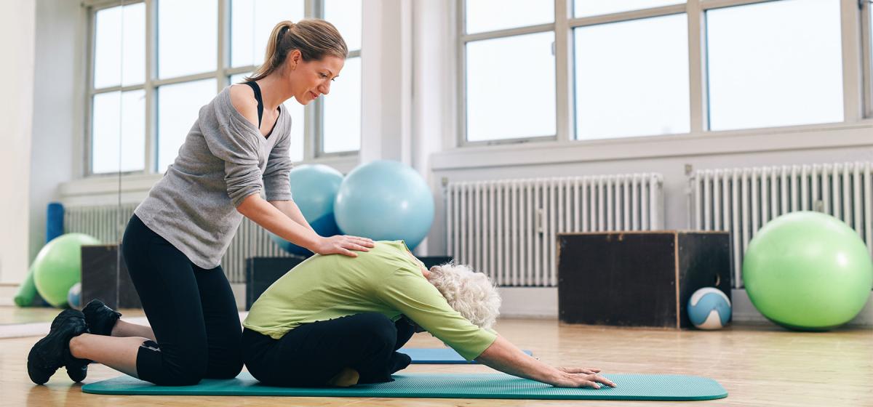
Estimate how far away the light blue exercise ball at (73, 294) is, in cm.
430.5
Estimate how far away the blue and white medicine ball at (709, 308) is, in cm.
425.0
